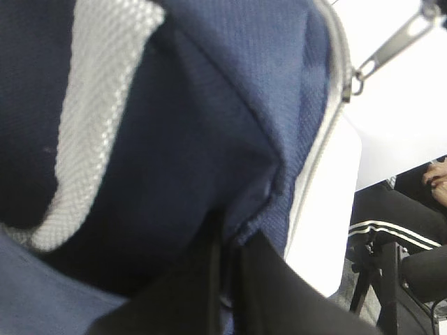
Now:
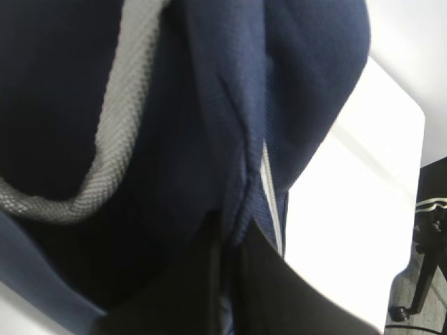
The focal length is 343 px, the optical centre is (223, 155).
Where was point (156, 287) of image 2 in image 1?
on the gripper
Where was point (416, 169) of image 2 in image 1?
[351, 193]
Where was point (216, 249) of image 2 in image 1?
on the gripper
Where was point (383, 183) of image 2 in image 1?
[321, 206]
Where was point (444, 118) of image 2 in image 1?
[378, 147]
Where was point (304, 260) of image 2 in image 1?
hidden
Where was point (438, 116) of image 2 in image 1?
[373, 144]
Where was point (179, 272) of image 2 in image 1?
on the gripper
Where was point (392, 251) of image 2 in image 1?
[327, 272]
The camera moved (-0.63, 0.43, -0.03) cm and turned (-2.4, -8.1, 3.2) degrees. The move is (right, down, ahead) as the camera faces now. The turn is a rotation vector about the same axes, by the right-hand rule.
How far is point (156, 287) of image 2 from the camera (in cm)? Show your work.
Same point in image 1: it moves with the camera, so can't triangulate
Estimated depth ≈ 7.2 cm
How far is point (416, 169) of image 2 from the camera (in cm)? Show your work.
Same point in image 1: (351, 193)
Lens distortion: small
Without the rotation = (351, 193) rotated by (2.4, 8.1, -3.2) degrees = (411, 171)
Shift in x = 411 - 416 = -5 px, too small to triangulate
Estimated depth ≈ 52.8 cm
